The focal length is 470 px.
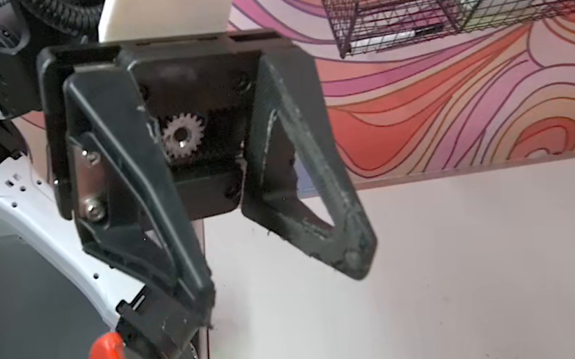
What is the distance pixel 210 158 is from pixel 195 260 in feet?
0.259

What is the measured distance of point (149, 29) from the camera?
0.171m

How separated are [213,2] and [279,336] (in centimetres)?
47.1

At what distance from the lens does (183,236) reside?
0.124 m

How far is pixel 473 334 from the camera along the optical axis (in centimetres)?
58.8

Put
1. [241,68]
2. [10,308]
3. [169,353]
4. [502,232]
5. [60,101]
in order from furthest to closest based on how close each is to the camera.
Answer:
[502,232]
[10,308]
[169,353]
[241,68]
[60,101]

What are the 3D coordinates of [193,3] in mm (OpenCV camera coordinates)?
(-36, -60, 172)

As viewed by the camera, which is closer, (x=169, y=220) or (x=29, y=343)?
(x=169, y=220)

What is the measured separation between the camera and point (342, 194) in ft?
0.490

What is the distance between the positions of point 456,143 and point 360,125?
165 millimetres

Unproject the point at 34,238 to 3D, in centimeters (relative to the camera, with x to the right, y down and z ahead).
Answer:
(-25.5, 5.5, 43.0)

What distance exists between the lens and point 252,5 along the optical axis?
0.620m

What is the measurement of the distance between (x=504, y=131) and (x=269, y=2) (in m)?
0.433

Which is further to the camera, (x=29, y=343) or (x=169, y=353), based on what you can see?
(x=29, y=343)

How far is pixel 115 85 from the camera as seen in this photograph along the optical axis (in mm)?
147

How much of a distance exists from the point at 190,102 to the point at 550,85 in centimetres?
74.4

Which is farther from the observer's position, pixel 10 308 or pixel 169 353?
pixel 10 308

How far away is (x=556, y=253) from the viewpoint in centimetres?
67.2

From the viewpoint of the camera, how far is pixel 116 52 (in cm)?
16.5

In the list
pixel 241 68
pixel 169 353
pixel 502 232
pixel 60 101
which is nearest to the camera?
pixel 60 101

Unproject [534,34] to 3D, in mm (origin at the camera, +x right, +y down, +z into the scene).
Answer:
(318, -182, 736)

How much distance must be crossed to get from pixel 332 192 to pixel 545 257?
60.0 centimetres

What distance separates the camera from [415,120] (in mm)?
787
